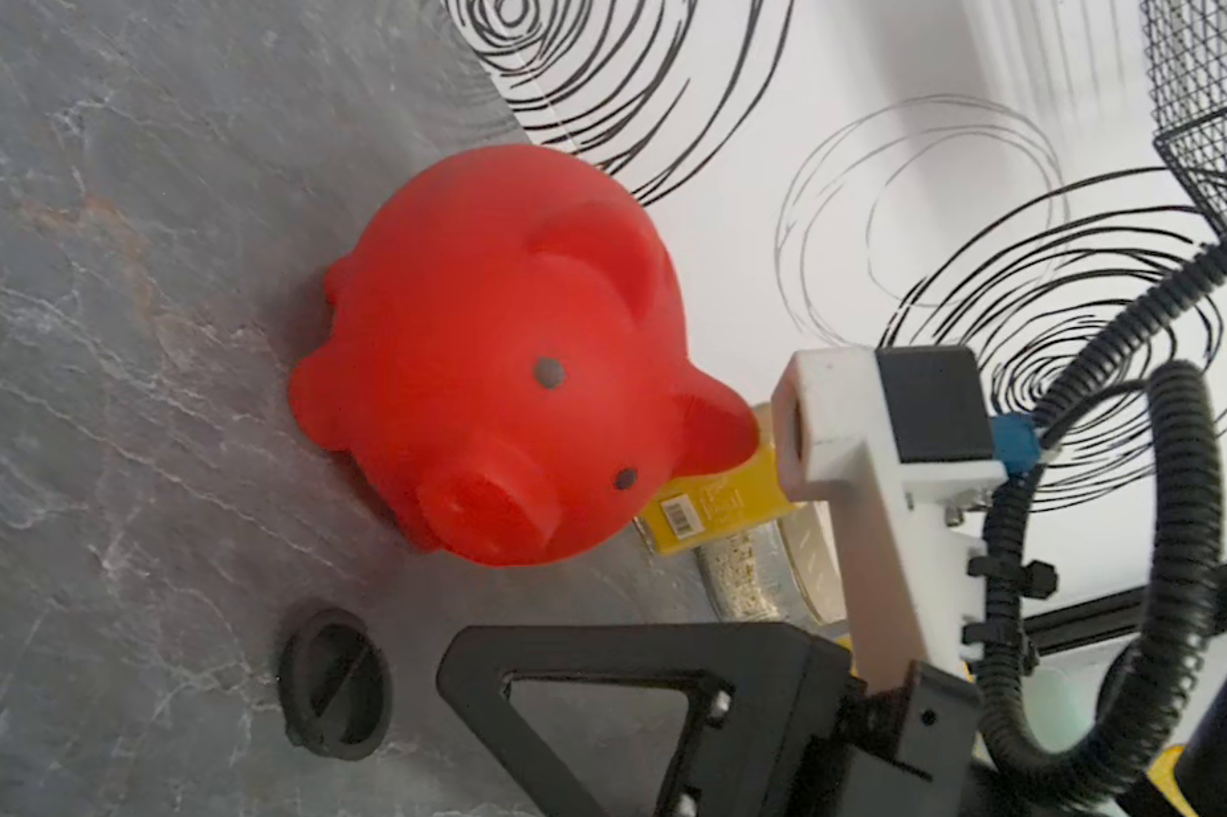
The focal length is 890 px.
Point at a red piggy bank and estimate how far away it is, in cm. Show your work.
Location: (510, 395)
Endpoints: (400, 191), (599, 542)
Size in the image = √((599 - 400)² + (542 - 191)²) = 403 px
Physical size ≈ 10.4 cm
Depth = focal length · physical size / size in the image = 890 · 10.4 / 403 = 23.0 cm
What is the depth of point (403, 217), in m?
0.238
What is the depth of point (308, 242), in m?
0.285
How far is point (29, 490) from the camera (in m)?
0.175
